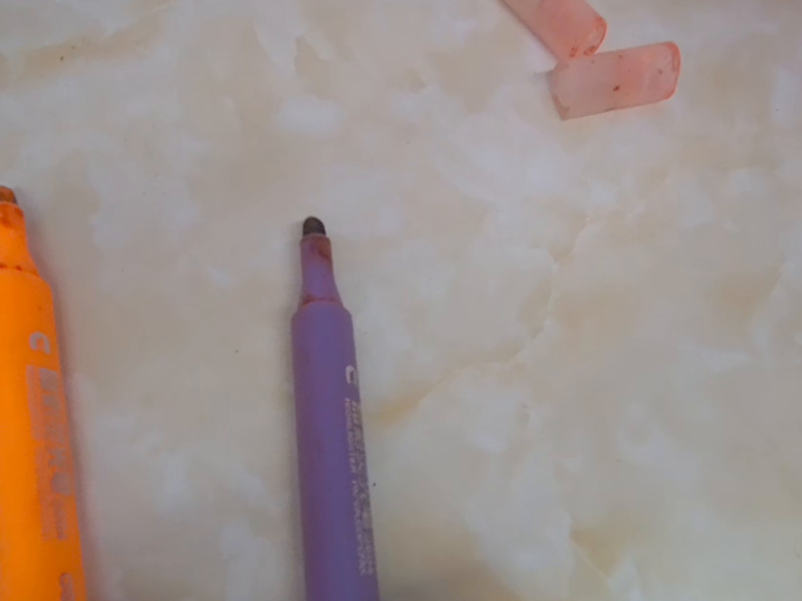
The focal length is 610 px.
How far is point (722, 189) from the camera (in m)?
0.185
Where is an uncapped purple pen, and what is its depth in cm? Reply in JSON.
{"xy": [340, 502], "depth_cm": 13.0}
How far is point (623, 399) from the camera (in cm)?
16.0
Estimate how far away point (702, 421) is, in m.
0.161
